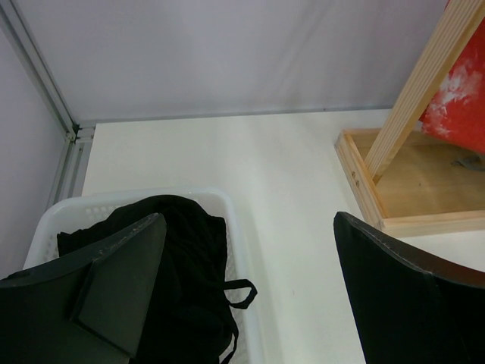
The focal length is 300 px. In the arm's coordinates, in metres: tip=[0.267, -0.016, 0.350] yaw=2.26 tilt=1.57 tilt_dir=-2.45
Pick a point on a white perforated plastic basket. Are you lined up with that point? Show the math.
White perforated plastic basket: pixel (220, 199)
Spot straight below the gripper: (236, 338)
Offset right in the image ≈ -0.030 m
Offset up in the image ≈ 0.183 m
Image right, in the arm's axes = (cos(yaw), sin(yaw)) = (cos(2.26), sin(2.26)) = (-0.636, 0.772)
Image up, in the arm's axes = (-sin(yaw), cos(yaw)) = (-0.772, -0.636)
Move = offset right × image right + offset up × image up = -0.030 × (-0.636, 0.772) + 0.183 × (-0.772, -0.636) = (-0.122, -0.140) m
Target = tip + move = (0.267, -0.016) + (-0.122, -0.140) = (0.145, -0.156) m
Length of the move = √((-0.122)² + (-0.140)²) = 0.186 m
Lined up (within 0.02 m)? 0.186 ≥ 0.02, so no
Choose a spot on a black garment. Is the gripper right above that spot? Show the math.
Black garment: pixel (183, 265)
Spot straight below the gripper: (236, 338)
Offset right in the image ≈ -0.065 m
Offset up in the image ≈ 0.065 m
Image right, in the arm's axes = (cos(yaw), sin(yaw)) = (cos(2.26), sin(2.26)) = (-0.636, 0.772)
Image up, in the arm's axes = (-sin(yaw), cos(yaw)) = (-0.772, -0.636)
Move = offset right × image right + offset up × image up = -0.065 × (-0.636, 0.772) + 0.065 × (-0.772, -0.636) = (-0.009, -0.092) m
Target = tip + move = (0.267, -0.016) + (-0.009, -0.092) = (0.258, -0.108) m
Length of the move = √((-0.009)² + (-0.092)²) = 0.092 m
Lined up (within 0.02 m)? 0.092 ≥ 0.02, so no
